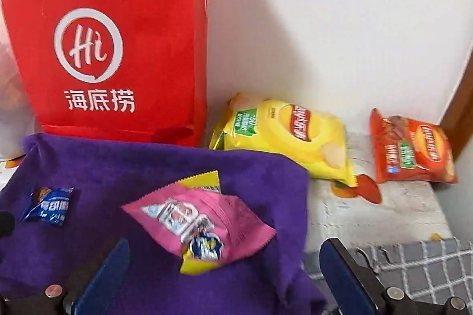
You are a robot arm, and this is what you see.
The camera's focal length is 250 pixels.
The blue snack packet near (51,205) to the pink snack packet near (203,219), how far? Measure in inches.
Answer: The actual distance between the blue snack packet near (51,205) and the pink snack packet near (203,219) is close to 7.1 in.
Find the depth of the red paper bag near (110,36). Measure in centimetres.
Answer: The red paper bag near (110,36) sits 19.5 cm from the camera.
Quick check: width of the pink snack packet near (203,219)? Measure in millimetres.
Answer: Edge to edge, the pink snack packet near (203,219) spans 58 mm.
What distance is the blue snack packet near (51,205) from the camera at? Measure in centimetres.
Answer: Along the camera's viewing axis, the blue snack packet near (51,205) is 22.8 cm out.
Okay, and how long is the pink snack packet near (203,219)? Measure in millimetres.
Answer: Measured along its longest side, the pink snack packet near (203,219) is about 120 mm.
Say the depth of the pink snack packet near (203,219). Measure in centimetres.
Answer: The range from the camera to the pink snack packet near (203,219) is 19.4 cm.
